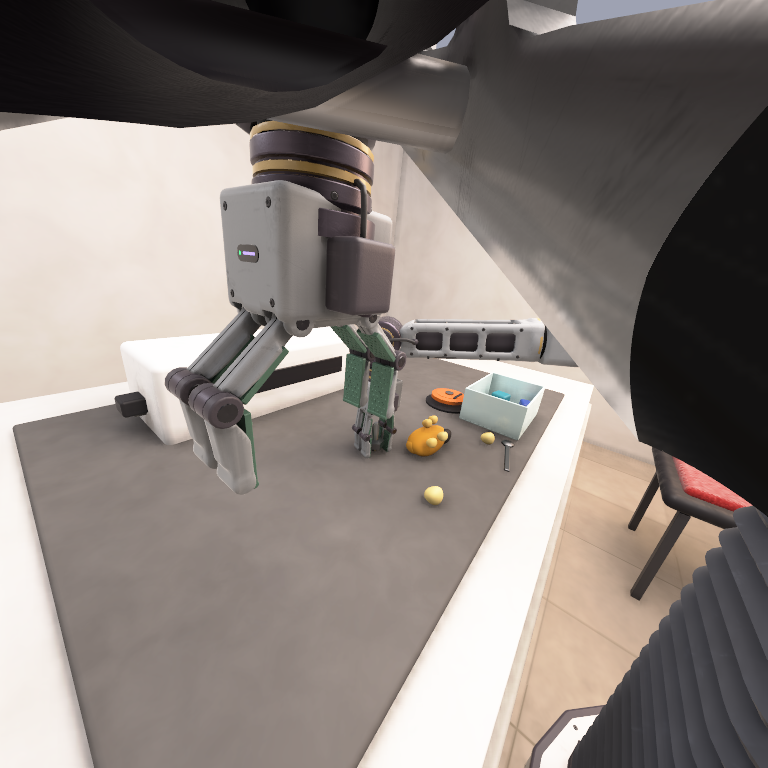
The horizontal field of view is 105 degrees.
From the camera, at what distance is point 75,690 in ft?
0.86

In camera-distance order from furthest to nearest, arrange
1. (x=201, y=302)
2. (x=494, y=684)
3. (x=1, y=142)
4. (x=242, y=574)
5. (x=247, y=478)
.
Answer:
(x=201, y=302)
(x=1, y=142)
(x=242, y=574)
(x=494, y=684)
(x=247, y=478)

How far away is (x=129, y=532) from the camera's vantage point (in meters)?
0.40

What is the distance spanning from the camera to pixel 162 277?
5.326ft

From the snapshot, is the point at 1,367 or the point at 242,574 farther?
the point at 1,367

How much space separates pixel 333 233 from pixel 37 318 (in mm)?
1942

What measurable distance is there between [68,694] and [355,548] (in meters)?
0.29

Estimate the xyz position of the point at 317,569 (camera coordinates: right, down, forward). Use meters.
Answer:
(-0.085, 0.238, 0.375)

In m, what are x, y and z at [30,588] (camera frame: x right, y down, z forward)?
(-0.405, 0.234, 0.335)

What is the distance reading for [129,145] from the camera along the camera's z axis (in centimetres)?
137.9

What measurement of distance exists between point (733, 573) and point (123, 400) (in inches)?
37.66

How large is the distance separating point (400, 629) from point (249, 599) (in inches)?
6.85

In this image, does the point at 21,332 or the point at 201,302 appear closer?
the point at 21,332

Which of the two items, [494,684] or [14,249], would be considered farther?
[14,249]

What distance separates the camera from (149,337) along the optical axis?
165.7cm

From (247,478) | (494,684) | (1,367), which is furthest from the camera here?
(1,367)

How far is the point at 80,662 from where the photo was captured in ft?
0.89

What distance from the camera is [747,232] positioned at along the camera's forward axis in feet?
0.05

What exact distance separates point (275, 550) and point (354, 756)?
0.21m

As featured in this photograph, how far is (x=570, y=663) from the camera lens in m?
0.95

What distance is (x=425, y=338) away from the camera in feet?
1.70

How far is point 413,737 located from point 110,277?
202.3cm

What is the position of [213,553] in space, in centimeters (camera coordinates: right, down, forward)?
(-22.2, 22.1, 38.1)
